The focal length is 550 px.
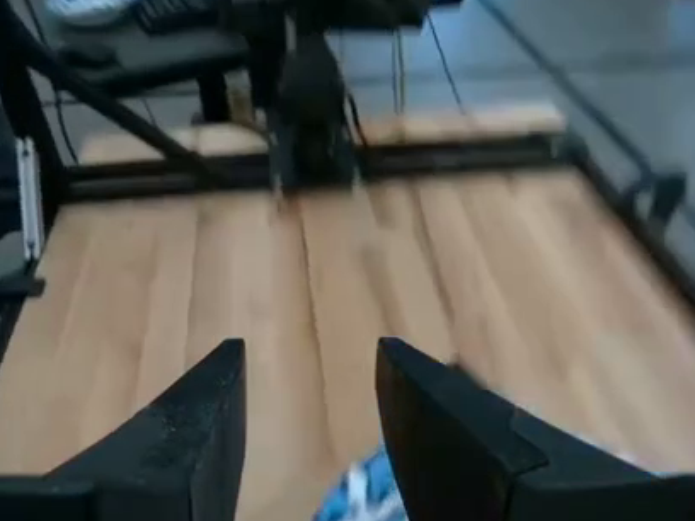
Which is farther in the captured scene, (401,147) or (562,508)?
(401,147)

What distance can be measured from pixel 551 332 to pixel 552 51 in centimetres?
301.3

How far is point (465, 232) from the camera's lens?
711 mm

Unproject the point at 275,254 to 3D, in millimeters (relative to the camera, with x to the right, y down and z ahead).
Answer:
(-89, -7, 664)

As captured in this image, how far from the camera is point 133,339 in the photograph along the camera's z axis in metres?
0.56

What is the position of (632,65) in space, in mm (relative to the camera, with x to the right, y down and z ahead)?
(1445, -1001, 3079)

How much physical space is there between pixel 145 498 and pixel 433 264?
631 mm

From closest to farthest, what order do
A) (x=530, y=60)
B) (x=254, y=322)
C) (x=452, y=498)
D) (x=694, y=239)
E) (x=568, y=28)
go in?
(x=452, y=498)
(x=254, y=322)
(x=694, y=239)
(x=530, y=60)
(x=568, y=28)

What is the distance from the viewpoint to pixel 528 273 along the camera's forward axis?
26.02 inches

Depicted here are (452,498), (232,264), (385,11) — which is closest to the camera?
(452,498)

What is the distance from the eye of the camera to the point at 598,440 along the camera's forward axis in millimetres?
509

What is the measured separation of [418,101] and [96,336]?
7.851 ft

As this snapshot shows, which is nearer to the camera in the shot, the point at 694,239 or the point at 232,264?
the point at 232,264

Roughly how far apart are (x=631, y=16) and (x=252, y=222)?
3.69 meters

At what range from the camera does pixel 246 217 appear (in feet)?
2.34

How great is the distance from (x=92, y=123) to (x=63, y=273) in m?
0.31

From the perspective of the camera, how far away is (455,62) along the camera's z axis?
121.64 inches

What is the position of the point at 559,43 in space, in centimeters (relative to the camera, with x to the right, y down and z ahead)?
(116.3, -121.0, 328.4)

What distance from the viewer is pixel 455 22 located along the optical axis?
3.51 meters

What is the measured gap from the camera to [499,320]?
1.988 ft

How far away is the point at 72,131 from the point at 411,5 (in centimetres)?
66.2

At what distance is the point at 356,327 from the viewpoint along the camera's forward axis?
0.59m
